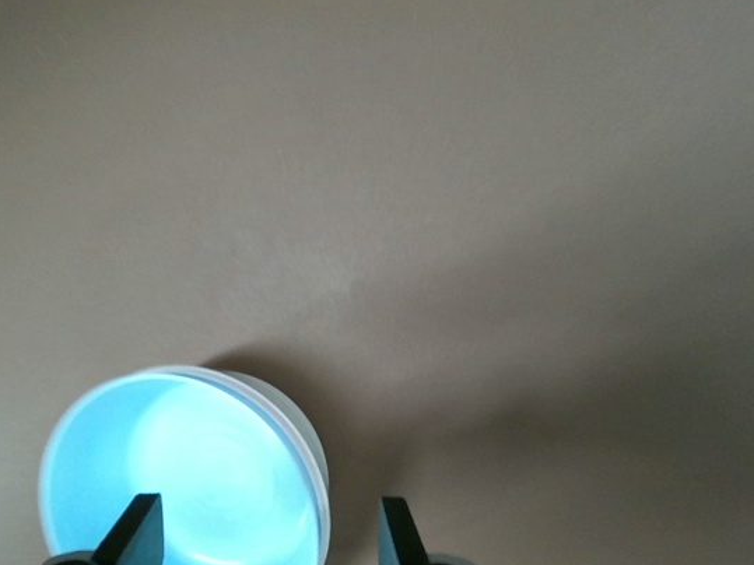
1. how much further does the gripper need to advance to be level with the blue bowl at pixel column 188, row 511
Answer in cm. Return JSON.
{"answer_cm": 9.4}
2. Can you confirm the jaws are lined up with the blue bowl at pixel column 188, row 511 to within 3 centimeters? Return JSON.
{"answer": false}
